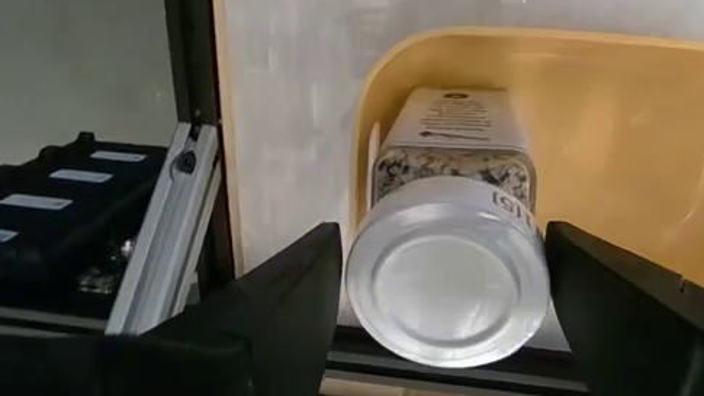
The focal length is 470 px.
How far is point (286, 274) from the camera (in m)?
0.08
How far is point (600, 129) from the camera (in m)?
0.20
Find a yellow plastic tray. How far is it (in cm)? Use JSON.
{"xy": [680, 128], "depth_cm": 19.3}
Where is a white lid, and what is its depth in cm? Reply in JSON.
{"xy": [447, 277], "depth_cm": 10.4}
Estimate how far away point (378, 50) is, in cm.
19.8
